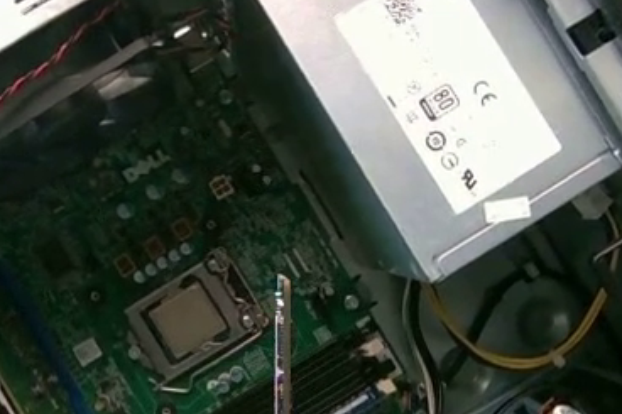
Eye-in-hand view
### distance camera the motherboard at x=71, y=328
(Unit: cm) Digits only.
36.8

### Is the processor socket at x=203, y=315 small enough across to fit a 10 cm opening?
yes

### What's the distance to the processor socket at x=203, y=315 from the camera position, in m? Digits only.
0.361

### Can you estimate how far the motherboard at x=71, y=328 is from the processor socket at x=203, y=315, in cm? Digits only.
7.4

